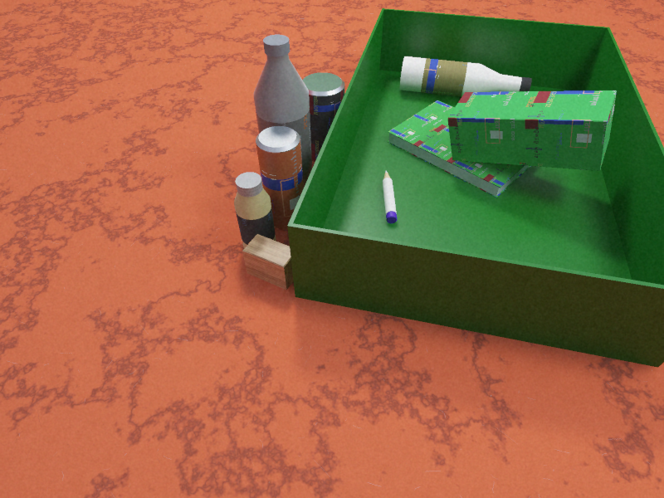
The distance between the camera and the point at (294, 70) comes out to 21.3 in.
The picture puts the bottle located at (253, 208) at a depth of 20.7 in.
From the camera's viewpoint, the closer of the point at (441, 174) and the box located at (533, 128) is the box located at (533, 128).
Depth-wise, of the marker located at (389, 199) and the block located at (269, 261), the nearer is the block.
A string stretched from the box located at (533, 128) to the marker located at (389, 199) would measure 8.1 in.
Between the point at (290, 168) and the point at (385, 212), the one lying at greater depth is the point at (385, 212).
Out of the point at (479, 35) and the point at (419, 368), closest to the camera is the point at (419, 368).
